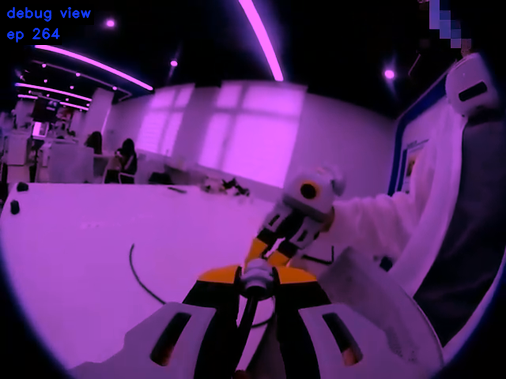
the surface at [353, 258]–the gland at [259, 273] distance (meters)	0.24
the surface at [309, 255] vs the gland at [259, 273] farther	surface at [309, 255]
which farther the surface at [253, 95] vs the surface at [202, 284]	surface at [253, 95]
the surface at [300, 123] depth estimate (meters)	2.16
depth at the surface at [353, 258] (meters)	0.25
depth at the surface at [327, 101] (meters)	2.03
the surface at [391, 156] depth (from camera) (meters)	1.80
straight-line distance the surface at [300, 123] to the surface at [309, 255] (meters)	2.00
